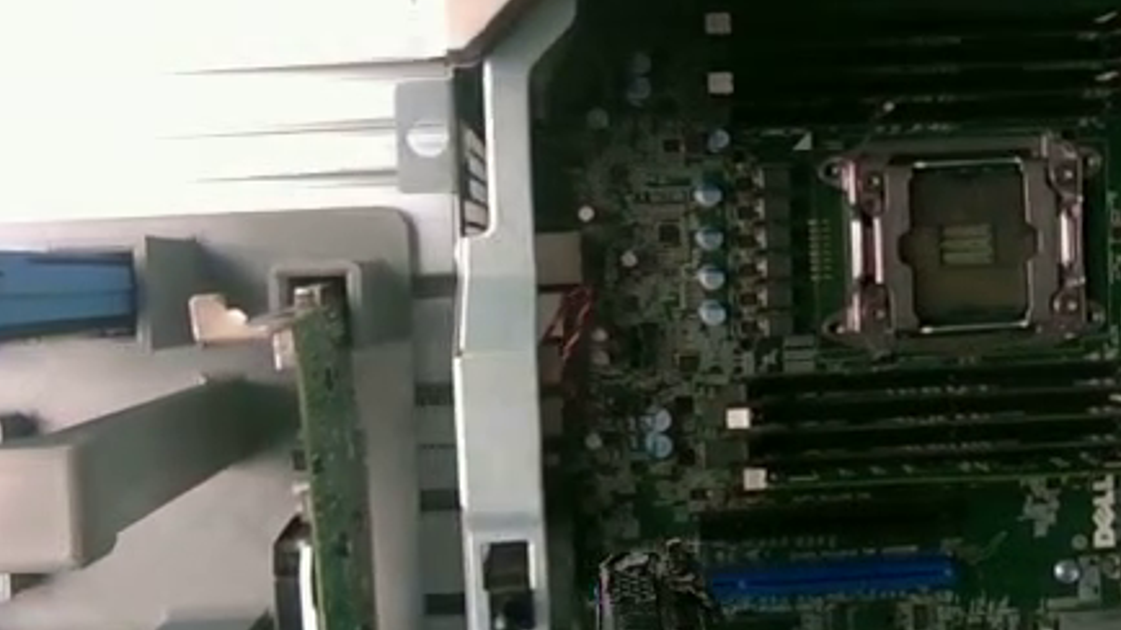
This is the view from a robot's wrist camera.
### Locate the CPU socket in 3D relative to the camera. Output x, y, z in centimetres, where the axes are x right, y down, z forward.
(12.8, -2.5, 36.2)

